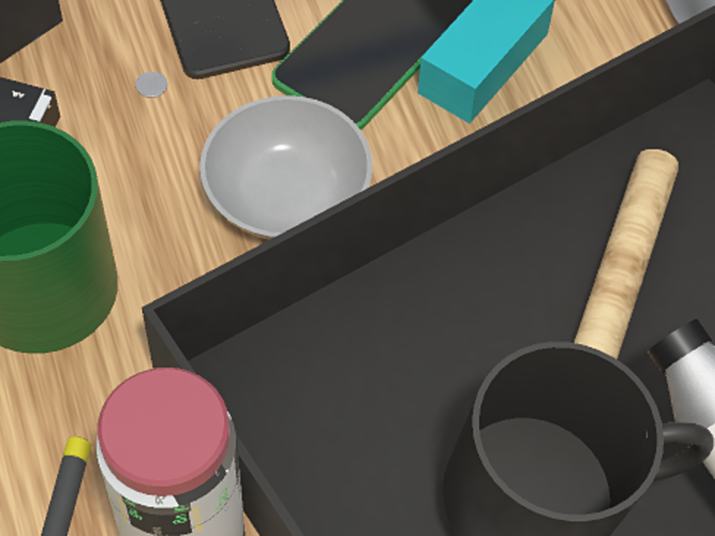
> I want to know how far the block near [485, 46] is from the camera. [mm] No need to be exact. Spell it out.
Nine hundred twenty-four millimetres
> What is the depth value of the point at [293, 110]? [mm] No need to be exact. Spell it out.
Nine hundred eight millimetres
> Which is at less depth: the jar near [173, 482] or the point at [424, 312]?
The jar near [173, 482]
